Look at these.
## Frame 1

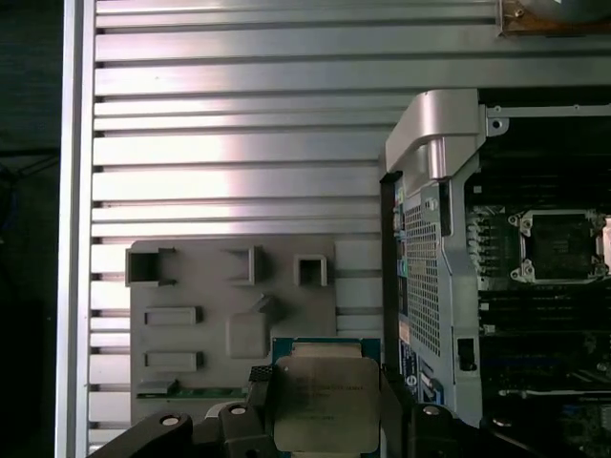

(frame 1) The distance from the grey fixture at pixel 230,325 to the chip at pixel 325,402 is 0.125 meters.
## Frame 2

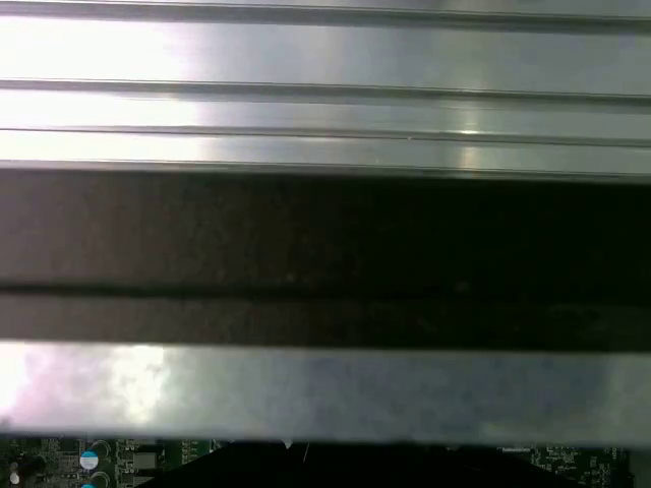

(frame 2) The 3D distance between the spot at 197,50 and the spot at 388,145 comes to 0.107 meters.
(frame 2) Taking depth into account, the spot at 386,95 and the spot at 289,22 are 0.060 meters apart.
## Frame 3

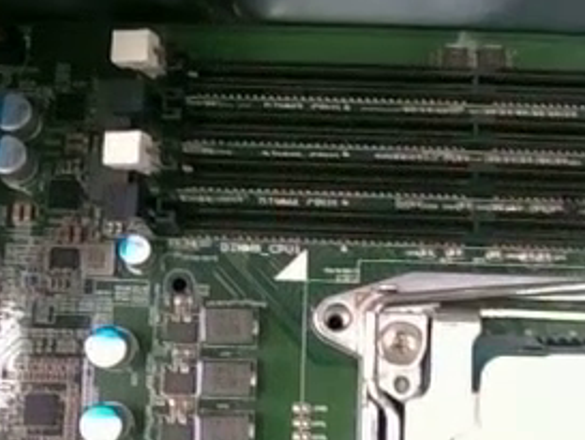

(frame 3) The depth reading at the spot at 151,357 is 0.170 meters.
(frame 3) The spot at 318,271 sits 0.173 meters from the camera.
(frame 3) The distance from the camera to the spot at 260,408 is 0.168 meters.
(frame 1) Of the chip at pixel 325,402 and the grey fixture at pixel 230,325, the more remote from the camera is the grey fixture.
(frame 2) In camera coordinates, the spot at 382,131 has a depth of 0.204 meters.
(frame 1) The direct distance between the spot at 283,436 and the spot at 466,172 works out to 0.198 meters.
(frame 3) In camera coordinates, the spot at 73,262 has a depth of 0.174 meters.
